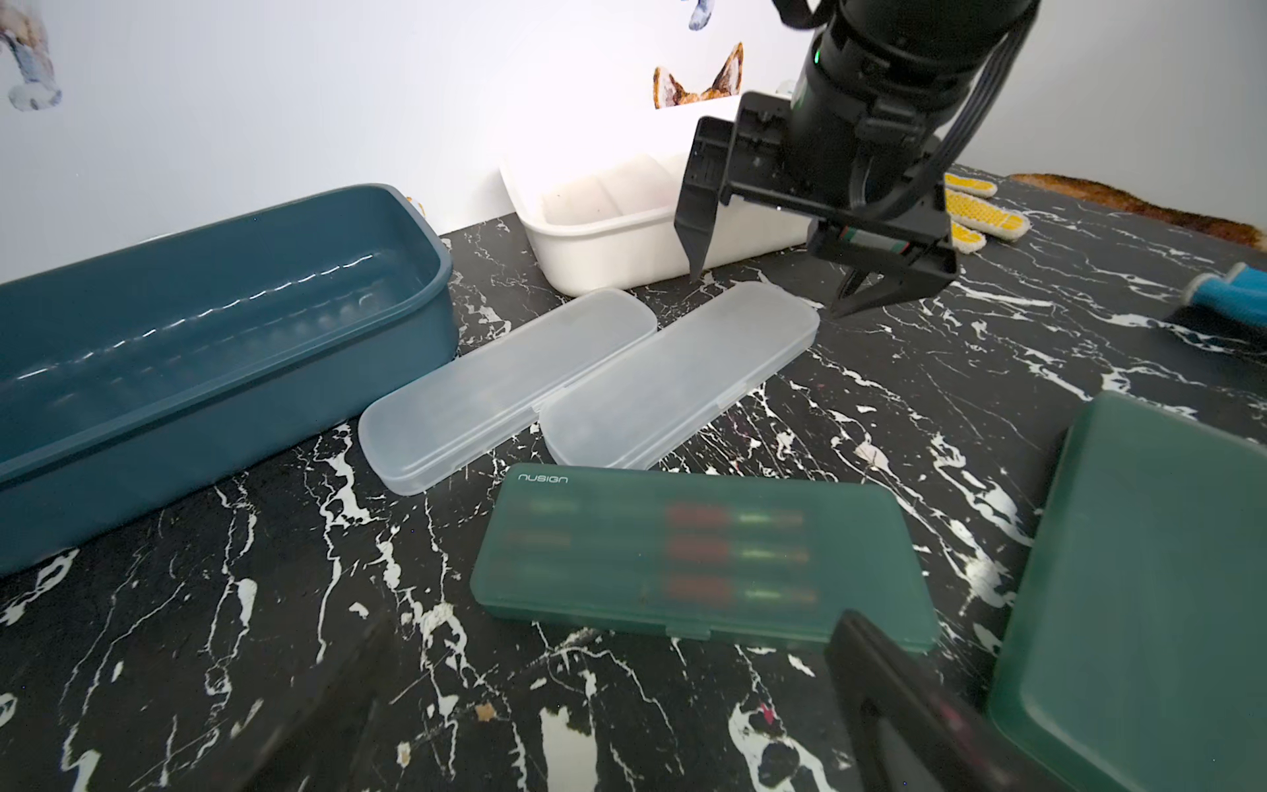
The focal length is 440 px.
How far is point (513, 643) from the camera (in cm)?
20.4
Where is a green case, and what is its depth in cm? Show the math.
Position in the image: (736, 559)
Edges: (482, 544), (921, 572)
Size in pixels = √((921 − 482)² + (572 − 544)²) = 440 px
Actual size ≈ 19.5 cm
Depth = focal length × actual size / size in pixels = 440 × 19.5 / 440 = 19.5 cm
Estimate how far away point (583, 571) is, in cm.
20.2
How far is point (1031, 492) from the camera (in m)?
0.235
